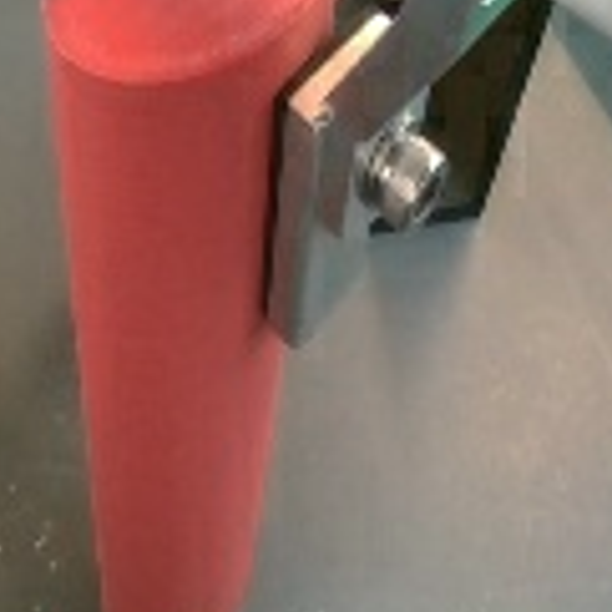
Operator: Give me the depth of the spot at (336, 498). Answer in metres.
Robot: It's about 0.246 m away.
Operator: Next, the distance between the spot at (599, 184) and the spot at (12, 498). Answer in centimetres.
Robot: That's roughly 24.1 cm.
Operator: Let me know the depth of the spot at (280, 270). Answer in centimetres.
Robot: The spot at (280, 270) sits about 13.2 cm away.
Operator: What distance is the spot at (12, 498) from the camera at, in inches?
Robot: 9.0 in.
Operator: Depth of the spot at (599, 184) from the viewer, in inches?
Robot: Its depth is about 13.1 in.
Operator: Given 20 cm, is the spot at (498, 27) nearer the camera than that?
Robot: no
